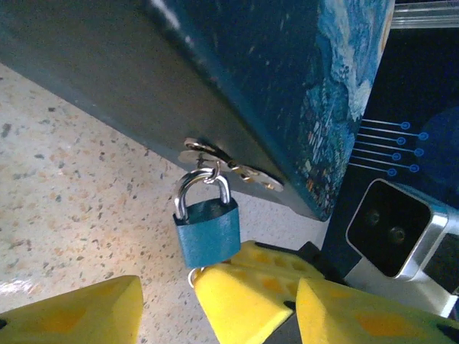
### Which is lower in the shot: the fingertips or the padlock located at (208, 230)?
the fingertips

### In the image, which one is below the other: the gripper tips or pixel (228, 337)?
pixel (228, 337)

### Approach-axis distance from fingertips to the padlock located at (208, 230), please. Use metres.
0.022

